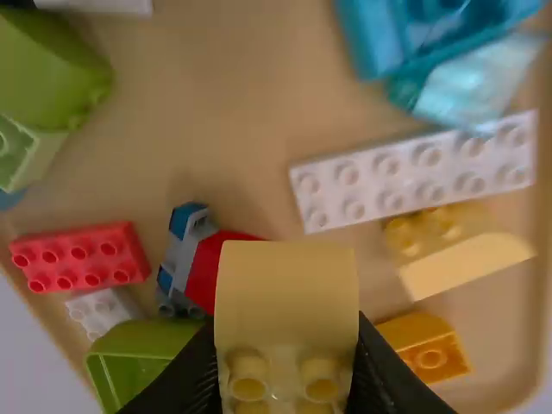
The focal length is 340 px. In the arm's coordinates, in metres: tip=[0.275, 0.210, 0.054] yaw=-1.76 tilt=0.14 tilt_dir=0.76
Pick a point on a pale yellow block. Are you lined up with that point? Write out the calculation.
Pale yellow block: pixel (285, 298)
Where the gripper would land: (285, 332)
Gap right in the image ≈ 0.002 m
Gap up in the image ≈ 0.020 m
Image right, in the arm's axes = (cos(yaw), sin(yaw)) = (cos(-1.76), sin(-1.76)) = (-0.188, -0.982)
Image up, in the arm's axes = (-sin(yaw), cos(yaw)) = (0.982, -0.188)
Move = gap right × image right + gap up × image up = 0.002 × (-0.188, -0.982) + 0.020 × (0.982, -0.188) = (0.019, -0.006) m
Goal = tip + move = (0.275, 0.210) + (0.019, -0.006) = (0.294, 0.204) m
Distance to move = √(0.019² + (-0.006)²) = 0.01992 m
Lined up (within 0.02 m)? 0.01992 < 0.02, so yes
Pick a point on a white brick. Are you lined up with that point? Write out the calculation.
White brick: pixel (414, 173)
Where the gripper would land: (285, 332)
Gap right in the image ≈ 0.049 m
Gap up in the image ≈ 0.029 m
Image right, in the arm's axes = (cos(yaw), sin(yaw)) = (cos(-1.76), sin(-1.76)) = (-0.188, -0.982)
Image up, in the arm's axes = (-sin(yaw), cos(yaw)) = (0.982, -0.188)
Move = gap right × image right + gap up × image up = 0.049 × (-0.188, -0.982) + 0.029 × (0.982, -0.188) = (0.019, -0.054) m
Goal = tip + move = (0.275, 0.210) + (0.019, -0.054) = (0.294, 0.156) m
Distance to move = √(0.019² + (-0.054)²) = 0.057 m
Lined up (within 0.02 m)? 0.057 ≥ 0.02, so no
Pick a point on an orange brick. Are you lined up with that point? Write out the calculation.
Orange brick: pixel (428, 347)
Where the gripper would land: (285, 332)
Gap right in the image ≈ 0.067 m
Gap up in the image ≈ -0.063 m
Image right, in the arm's axes = (cos(yaw), sin(yaw)) = (cos(-1.76), sin(-1.76)) = (-0.188, -0.982)
Image up, in the arm's axes = (-sin(yaw), cos(yaw)) = (0.982, -0.188)
Move = gap right × image right + gap up × image up = 0.067 × (-0.188, -0.982) + (-0.063) × (0.982, -0.188) = (-0.074, -0.054) m
Goal = tip + move = (0.275, 0.210) + (-0.074, -0.054) = (0.201, 0.156) m
Distance to move = √((-0.074)² + (-0.054)²) = 0.092 m
Lined up (within 0.02 m)? 0.092 ≥ 0.02, so no
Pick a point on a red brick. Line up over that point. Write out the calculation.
Red brick: pixel (81, 258)
Where the gripper would land: (285, 332)
Gap right in the image ≈ -0.113 m
Gap up in the image ≈ -0.018 m, ignoring height (the point only appears above the landing spot because of the viewpoint)
Image right, in the arm's axes = (cos(yaw), sin(yaw)) = (cos(-1.76), sin(-1.76)) = (-0.188, -0.982)
Image up, in the arm's axes = (-sin(yaw), cos(yaw)) = (0.982, -0.188)
Move = gap right × image right + gap up × image up = -0.113 × (-0.188, -0.982) + (-0.018) × (0.982, -0.188) = (0.004, 0.114) m
Goal = tip + move = (0.275, 0.210) + (0.004, 0.114) = (0.279, 0.324) m
Distance to move = √(0.004² + 0.114²) = 0.114 m
Lined up to begin with (within 0.02 m)? 0.114 ≥ 0.02, so no
